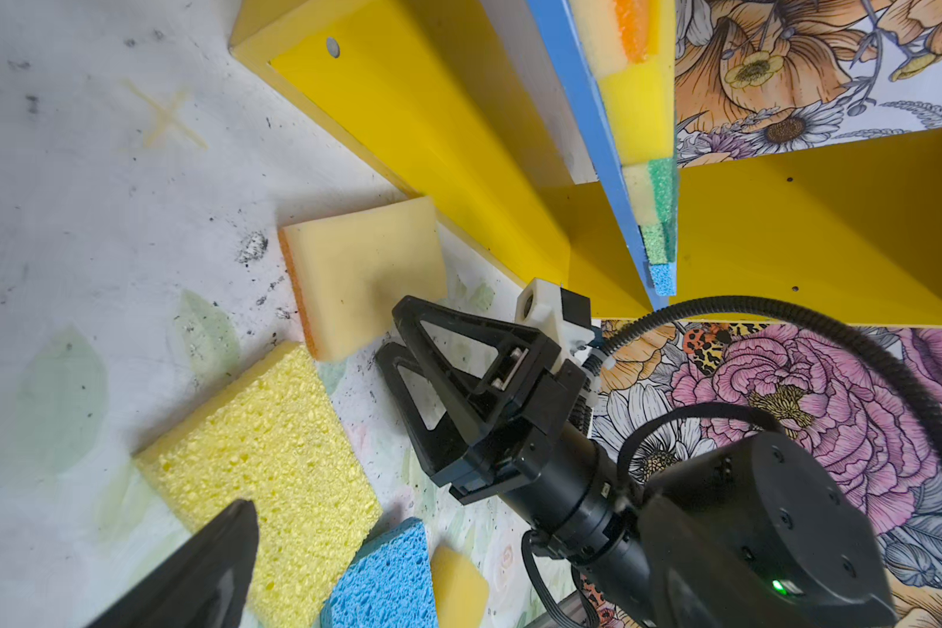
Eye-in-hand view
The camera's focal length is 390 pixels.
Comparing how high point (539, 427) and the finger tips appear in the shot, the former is higher.
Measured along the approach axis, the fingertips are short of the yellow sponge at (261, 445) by 73mm.
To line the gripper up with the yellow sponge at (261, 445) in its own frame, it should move 85mm to the left and 49mm down.
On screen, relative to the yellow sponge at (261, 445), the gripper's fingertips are lower.
